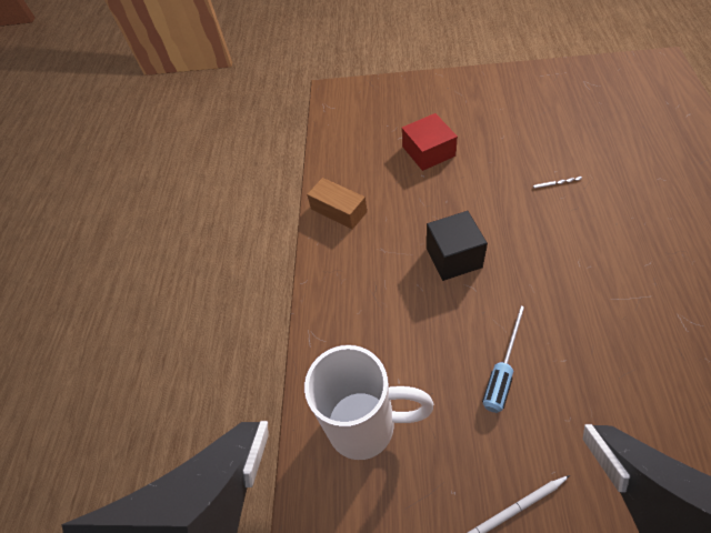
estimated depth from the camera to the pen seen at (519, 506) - 42 cm
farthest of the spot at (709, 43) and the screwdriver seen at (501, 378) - The spot at (709, 43)
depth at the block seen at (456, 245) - 53 cm
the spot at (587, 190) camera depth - 61 cm
